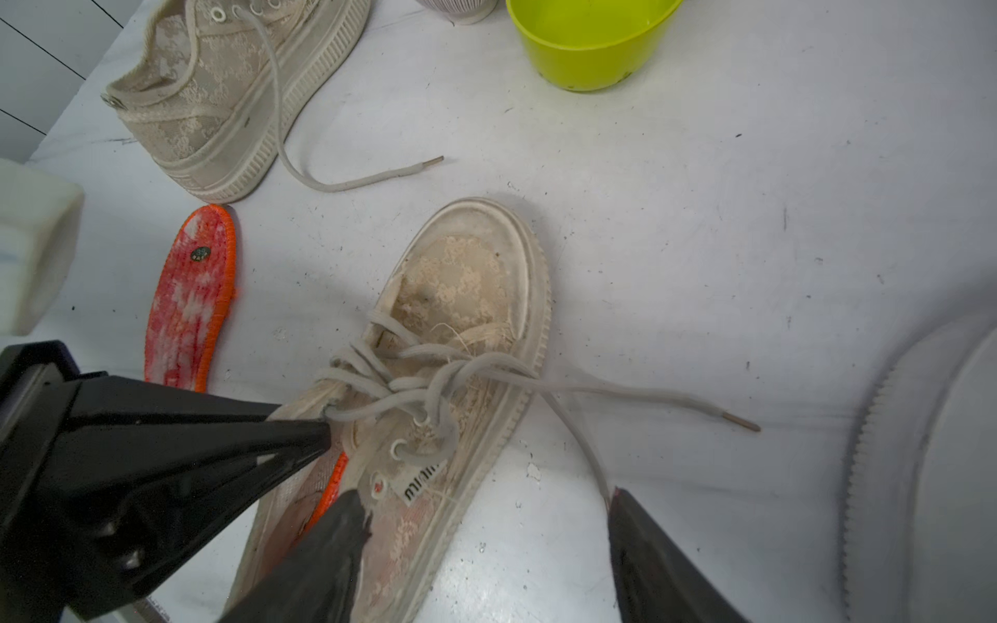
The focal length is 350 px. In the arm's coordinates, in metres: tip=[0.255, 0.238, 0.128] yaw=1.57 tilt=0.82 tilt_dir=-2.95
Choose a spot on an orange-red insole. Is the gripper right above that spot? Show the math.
Orange-red insole: at (192, 299)
Where the gripper would land: (526, 476)
Gap right in the image ≈ -0.257 m
Gap up in the image ≈ 0.114 m
Image right, in the arm's axes = (cos(yaw), sin(yaw)) = (cos(1.57), sin(1.57)) = (0.001, 1.000)
Image up, in the arm's axes = (-sin(yaw), cos(yaw)) = (-1.000, 0.001)
Move = gap right × image right + gap up × image up = -0.257 × (0.001, 1.000) + 0.114 × (-1.000, 0.001) = (-0.114, -0.257) m
Target = tip + move = (0.255, 0.238) + (-0.114, -0.257) = (0.141, -0.019) m
Length of the move = √((-0.114)² + (-0.257)²) = 0.281 m
Lined up (within 0.02 m)? 0.281 ≥ 0.02, so no
